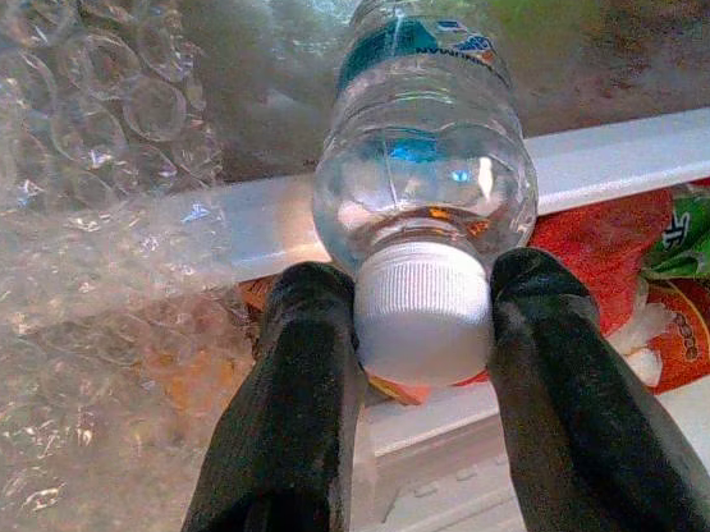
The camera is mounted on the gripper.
Report the depth value at pixel (665, 266). No need to be exact.
Answer: about 0.34 m
Which one's further back, pixel (546, 120) or pixel (632, 356)?
Answer: pixel (632, 356)
What's the depth to pixel (600, 242)? No need to be exact.
Answer: about 0.33 m
depth of pixel (644, 225)
No need to be exact.
Answer: about 0.32 m
